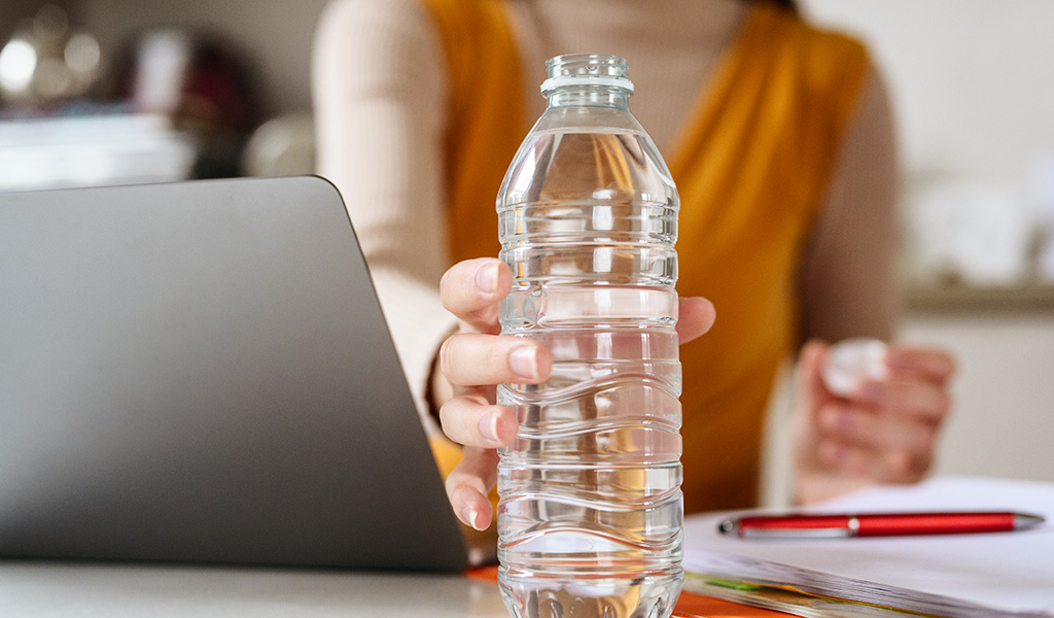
### I want to know how far the red pen at <873, 524> is from the camera. Use cm. Number only.
57.3

### please estimate depth for point <651, 299>
Use cm. Number only.
51.3

### Between point <103, 417> and point <851, 362>, which is nearer the lens?
point <103, 417>

### Find the distance between point <323, 308> and the camera. Use cm. Number only.
47.9

### How far apart, point to point, are point <103, 417> and the red pen at <873, 524> in cm? Number only.
30.7

